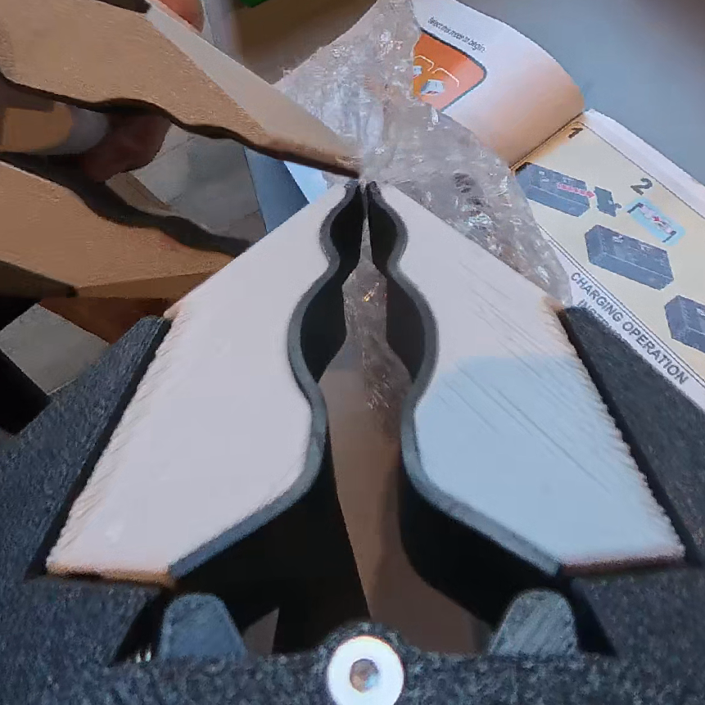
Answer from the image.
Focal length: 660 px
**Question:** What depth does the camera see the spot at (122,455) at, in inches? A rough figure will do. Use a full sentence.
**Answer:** The spot at (122,455) lies at roughly 3 in from the camera.

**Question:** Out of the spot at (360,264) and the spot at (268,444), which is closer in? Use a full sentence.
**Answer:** Of the two, the spot at (360,264) and the spot at (268,444), the one nearest the camera is the spot at (268,444).

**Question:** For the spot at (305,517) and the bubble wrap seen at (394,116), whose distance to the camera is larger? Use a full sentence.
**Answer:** Between the spot at (305,517) and the bubble wrap seen at (394,116), the one lying at greater depth is the bubble wrap seen at (394,116).

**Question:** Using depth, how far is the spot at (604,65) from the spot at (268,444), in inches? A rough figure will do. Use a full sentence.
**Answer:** The 3D distance between the spot at (604,65) and the spot at (268,444) comes to 12 in.

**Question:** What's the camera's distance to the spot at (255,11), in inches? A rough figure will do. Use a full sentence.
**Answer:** The range from the camera to the spot at (255,11) is 17 in.

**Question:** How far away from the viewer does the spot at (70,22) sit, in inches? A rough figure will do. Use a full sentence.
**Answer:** From where the picture was taken, the spot at (70,22) is about 6 in away.

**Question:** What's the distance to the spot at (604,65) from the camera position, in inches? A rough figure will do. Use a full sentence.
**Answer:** The range from the camera to the spot at (604,65) is 12 in.

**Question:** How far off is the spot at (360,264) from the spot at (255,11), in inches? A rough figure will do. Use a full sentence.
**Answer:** In the real scene, the spot at (255,11) and the spot at (360,264) are separated by 14 in, point to point.

